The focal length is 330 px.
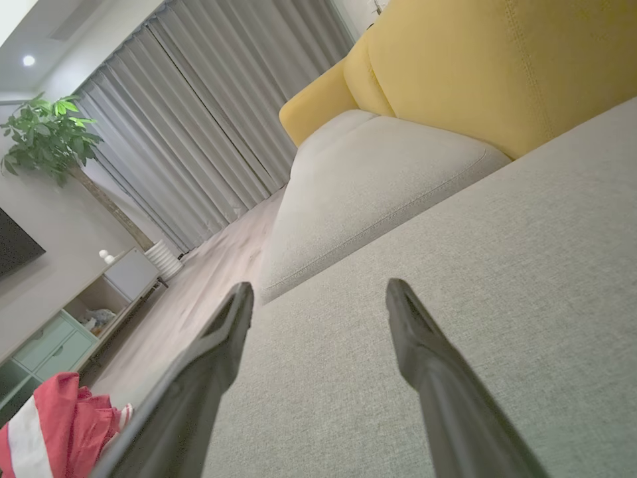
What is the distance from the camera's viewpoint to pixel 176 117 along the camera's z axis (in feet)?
11.586

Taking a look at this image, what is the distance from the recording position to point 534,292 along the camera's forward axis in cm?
22.4

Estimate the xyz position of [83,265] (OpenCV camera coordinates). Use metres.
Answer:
(-2.029, 0.232, 2.766)

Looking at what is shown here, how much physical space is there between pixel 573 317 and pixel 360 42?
1713 millimetres

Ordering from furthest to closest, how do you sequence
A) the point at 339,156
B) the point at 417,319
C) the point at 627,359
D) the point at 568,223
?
1. the point at 339,156
2. the point at 568,223
3. the point at 627,359
4. the point at 417,319

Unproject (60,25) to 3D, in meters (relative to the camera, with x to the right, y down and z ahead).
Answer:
(-2.263, -1.873, 2.880)

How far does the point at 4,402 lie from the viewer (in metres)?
1.594

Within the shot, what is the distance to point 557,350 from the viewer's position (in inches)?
7.22

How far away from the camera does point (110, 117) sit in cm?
350.9

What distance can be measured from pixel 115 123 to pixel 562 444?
429.4cm

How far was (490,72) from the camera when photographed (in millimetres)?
545

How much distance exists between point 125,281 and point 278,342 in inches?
109.61

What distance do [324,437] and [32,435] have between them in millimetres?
331

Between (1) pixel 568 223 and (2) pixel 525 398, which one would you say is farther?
(1) pixel 568 223

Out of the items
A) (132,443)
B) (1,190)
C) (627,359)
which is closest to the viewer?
(132,443)

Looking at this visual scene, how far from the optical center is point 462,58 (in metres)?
0.604

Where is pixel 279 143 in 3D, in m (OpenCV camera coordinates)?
(-0.432, -1.037, 3.659)

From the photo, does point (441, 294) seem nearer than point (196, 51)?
Yes

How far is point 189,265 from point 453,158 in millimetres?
3125

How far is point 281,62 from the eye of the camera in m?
3.375

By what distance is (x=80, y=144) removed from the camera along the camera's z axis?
300.7 centimetres

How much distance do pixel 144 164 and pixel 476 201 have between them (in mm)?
4019

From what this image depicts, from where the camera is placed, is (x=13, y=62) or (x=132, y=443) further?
(x=13, y=62)
